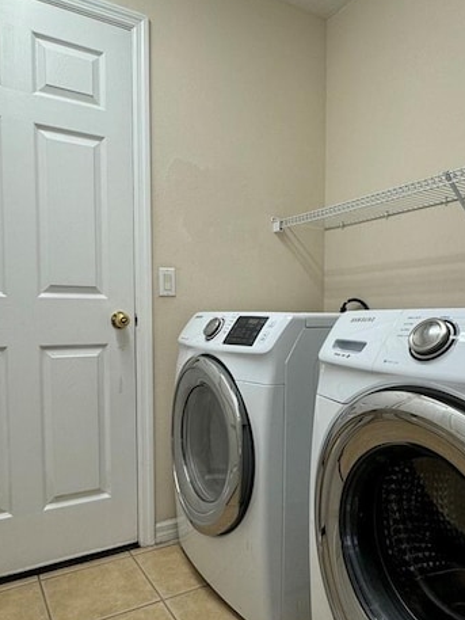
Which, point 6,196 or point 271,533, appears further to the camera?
point 6,196

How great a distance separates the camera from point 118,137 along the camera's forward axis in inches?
69.6

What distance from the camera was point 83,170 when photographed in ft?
5.62

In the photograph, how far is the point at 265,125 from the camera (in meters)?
2.07

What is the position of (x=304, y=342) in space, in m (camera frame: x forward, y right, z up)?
(1.26, 0.20, -0.09)

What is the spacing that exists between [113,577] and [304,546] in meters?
0.75

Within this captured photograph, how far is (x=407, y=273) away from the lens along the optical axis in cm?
180

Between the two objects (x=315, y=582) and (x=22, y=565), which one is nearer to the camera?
(x=315, y=582)

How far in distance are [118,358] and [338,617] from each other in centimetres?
117

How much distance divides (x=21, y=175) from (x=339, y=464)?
54.8 inches

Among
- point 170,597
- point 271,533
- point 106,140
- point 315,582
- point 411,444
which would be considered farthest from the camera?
point 106,140

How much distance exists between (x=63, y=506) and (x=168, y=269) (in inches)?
37.8

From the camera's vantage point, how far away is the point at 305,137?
2173mm

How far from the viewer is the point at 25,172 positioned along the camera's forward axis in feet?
5.32

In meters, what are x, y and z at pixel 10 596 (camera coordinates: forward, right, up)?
(1.49, -0.73, -0.95)

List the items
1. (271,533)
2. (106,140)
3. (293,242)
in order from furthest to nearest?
(293,242)
(106,140)
(271,533)

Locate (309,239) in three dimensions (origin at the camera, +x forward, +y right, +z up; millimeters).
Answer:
(2187, 369, 321)

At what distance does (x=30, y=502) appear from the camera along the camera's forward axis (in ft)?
5.24

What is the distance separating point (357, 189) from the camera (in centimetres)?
204

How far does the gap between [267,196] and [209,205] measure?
29 cm

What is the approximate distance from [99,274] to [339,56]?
4.81 feet

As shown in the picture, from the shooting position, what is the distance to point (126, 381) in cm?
176

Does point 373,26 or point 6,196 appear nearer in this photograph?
point 6,196
